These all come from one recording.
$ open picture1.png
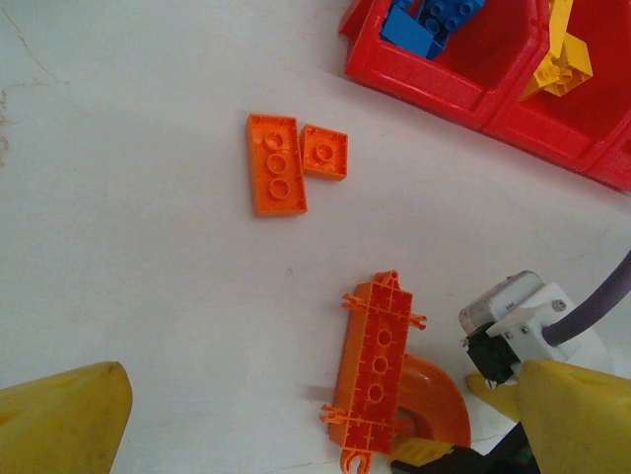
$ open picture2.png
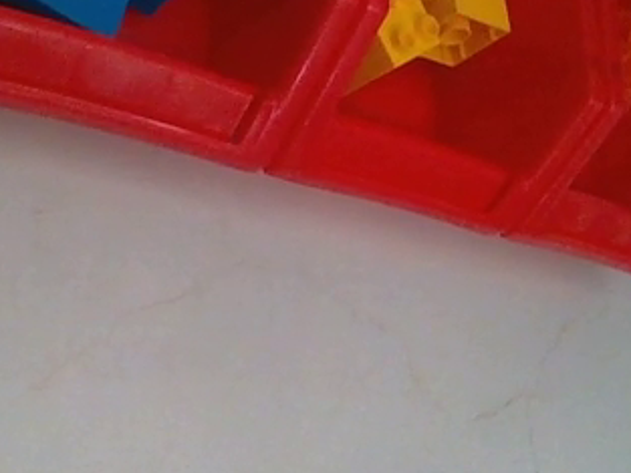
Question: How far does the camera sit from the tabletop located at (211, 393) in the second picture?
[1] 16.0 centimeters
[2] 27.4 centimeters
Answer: 2

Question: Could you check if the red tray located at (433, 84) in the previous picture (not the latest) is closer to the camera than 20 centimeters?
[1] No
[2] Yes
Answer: 1

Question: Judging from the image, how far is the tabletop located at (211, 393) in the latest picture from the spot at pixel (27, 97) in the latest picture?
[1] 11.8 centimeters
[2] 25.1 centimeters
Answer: 1

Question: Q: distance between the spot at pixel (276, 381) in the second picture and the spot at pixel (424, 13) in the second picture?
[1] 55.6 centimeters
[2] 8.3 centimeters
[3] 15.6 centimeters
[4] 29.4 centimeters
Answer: 3

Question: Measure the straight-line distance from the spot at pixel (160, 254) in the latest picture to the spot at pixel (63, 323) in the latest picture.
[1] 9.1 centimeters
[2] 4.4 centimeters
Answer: 2

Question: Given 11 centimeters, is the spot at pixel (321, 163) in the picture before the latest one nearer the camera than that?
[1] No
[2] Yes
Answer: 1

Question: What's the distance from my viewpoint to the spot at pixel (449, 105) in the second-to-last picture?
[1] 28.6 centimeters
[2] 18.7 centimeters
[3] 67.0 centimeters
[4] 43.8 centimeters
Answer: 1

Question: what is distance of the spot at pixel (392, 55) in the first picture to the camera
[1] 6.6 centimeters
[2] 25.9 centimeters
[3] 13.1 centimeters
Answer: 2

